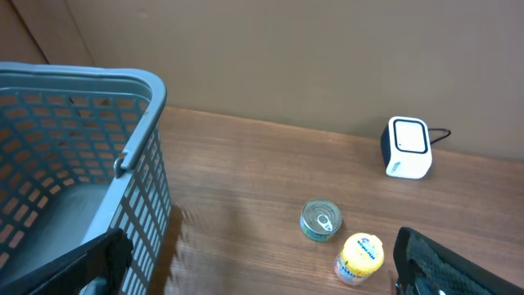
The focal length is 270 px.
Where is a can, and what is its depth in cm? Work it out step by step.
Location: (321, 216)
Opposite edges: (320, 199), (320, 241)
Size in the image = 241 - 199 = 42 px
True size ~ 7.8 cm
Depth = focal length * true size / size in the image = 270 * 7.8 / 42 = 50.1 cm
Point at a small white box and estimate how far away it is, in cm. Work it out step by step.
Location: (404, 140)
Opposite edges: (406, 117), (406, 177)
Size in the image = 177 - 117 = 60 px
True size ~ 13.7 cm
Depth = focal length * true size / size in the image = 270 * 13.7 / 60 = 61.6 cm
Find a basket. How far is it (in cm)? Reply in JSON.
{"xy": [84, 181], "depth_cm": 52.2}
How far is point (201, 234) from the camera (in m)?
0.502
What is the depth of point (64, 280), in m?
0.066
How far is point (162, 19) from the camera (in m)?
0.584
